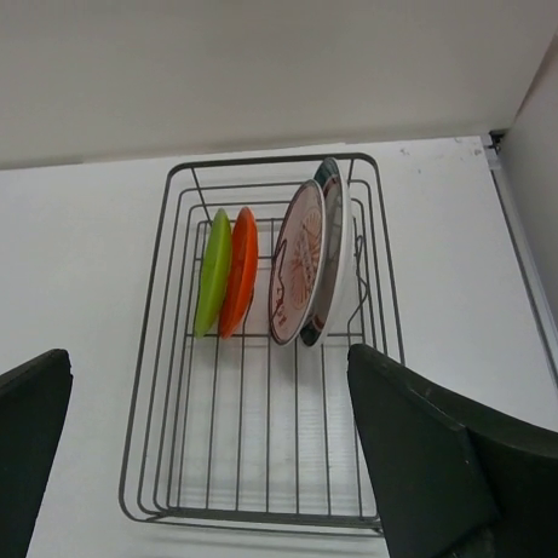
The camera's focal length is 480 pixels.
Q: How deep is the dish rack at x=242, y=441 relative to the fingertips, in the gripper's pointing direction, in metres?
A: ~0.131m
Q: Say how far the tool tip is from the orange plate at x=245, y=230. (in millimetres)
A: ~352mm
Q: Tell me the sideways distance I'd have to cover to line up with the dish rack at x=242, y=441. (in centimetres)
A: 2.5cm right
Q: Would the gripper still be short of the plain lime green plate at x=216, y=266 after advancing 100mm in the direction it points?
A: yep
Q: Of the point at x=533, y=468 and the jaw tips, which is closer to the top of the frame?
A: the jaw tips
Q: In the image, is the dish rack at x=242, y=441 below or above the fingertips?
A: below
